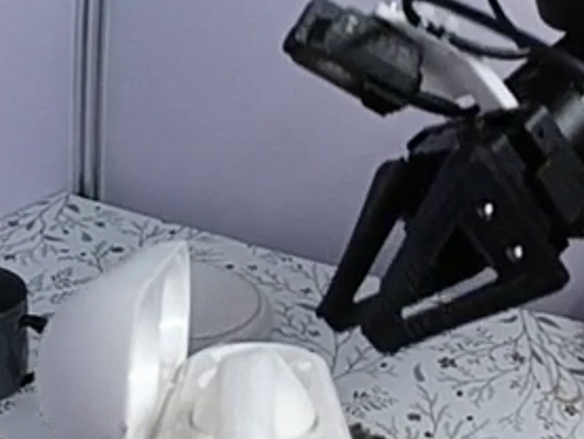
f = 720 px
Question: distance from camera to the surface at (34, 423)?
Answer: 0.533 m

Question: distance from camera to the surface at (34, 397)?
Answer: 0.561 m

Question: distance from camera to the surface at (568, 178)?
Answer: 0.260 m

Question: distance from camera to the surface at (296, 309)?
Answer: 0.753 m

